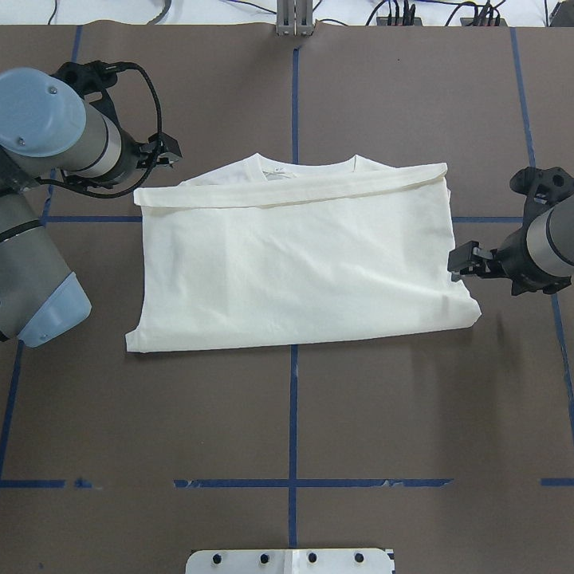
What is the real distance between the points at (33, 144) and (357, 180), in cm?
52.3
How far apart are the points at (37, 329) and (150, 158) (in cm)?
27.1
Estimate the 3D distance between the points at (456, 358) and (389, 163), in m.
0.34
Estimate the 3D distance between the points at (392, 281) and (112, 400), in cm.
44.2
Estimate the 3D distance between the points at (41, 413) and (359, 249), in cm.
52.2
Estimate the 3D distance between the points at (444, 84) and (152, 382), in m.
0.71
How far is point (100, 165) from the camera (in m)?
0.61
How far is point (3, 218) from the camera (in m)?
0.53
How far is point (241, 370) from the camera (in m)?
0.81
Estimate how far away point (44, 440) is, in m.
0.77
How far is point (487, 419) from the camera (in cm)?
79.0
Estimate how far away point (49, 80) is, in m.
0.49
